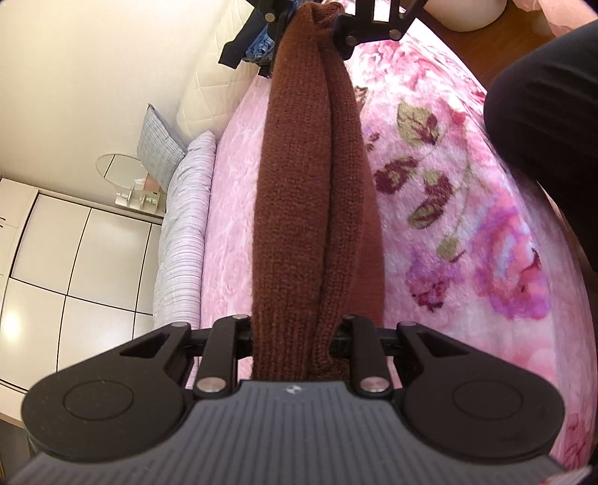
[request] does pixel (105, 109) sit closer to the lens than pixel (96, 153) does
Answer yes or no.
[reply] yes
[request] Checking: how far is pixel (135, 106) from my camera right now? A rough figure will do. Tell me briefly.
[reply] Looks like 1.4 m.
[request] If I'm looking through this camera, how far away is pixel (231, 140)? A rough figure will do. Tell me briefly.
[reply] Roughly 1.1 m from the viewpoint.
[request] Quick one: depth of pixel (118, 173)? A rough figure will do. Tell me briefly.
[reply] Approximately 1.9 m.
[request] dist pixel (118, 173) to pixel (105, 109)? A rough figure will do. Tell me briefly.
[reply] 0.7 m
[request] Which is closer to the camera if you compare pixel (284, 39) and pixel (261, 391)? Answer in a sentence.
[reply] Pixel (261, 391) is nearer the lens.
[request] Distance of pixel (231, 140) relative to pixel (96, 153)? A rough figure will do. Tell me briefly.
[reply] 1.4 m
